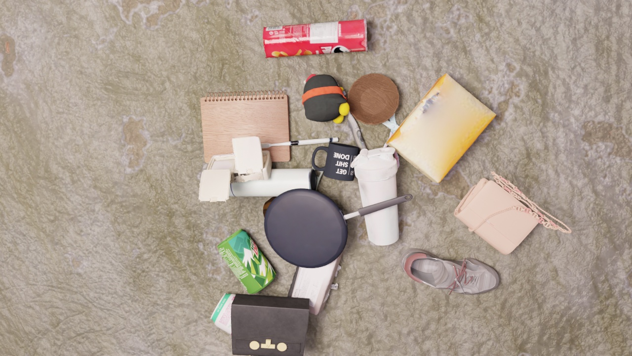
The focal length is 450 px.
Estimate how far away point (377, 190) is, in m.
0.977
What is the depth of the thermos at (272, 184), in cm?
106.9
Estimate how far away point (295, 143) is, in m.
1.060
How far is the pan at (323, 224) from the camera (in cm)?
101.2
